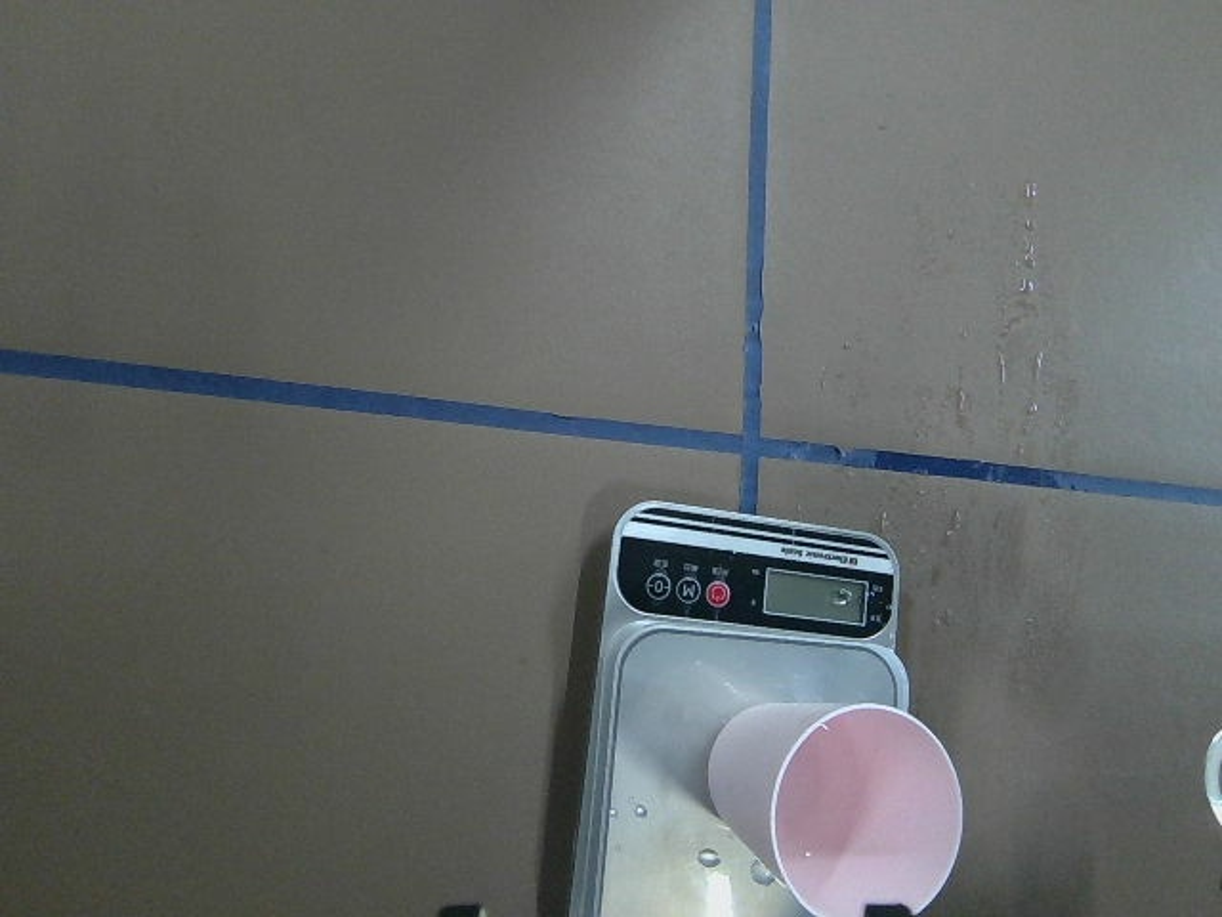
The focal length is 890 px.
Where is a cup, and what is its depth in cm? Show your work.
Location: (842, 793)
Endpoints: (716, 810), (961, 810)
Size in pixels = 961 − 716 = 245 px
Physical size ≈ 9.4 cm
Depth = focal length × physical size ÷ size in pixels = 890 × 9.4 ÷ 245 = 34.1 cm
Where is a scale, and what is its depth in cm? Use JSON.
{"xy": [736, 612], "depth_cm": 41.5}
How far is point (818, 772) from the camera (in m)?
0.377
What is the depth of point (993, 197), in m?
0.507
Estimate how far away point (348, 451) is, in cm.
39.2
